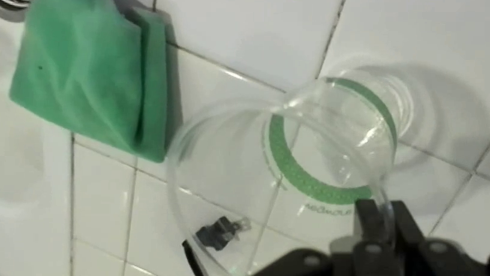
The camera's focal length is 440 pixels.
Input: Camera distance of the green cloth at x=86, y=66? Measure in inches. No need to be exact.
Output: 11 inches
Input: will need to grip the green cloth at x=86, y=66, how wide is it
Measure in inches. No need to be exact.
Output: 4 inches
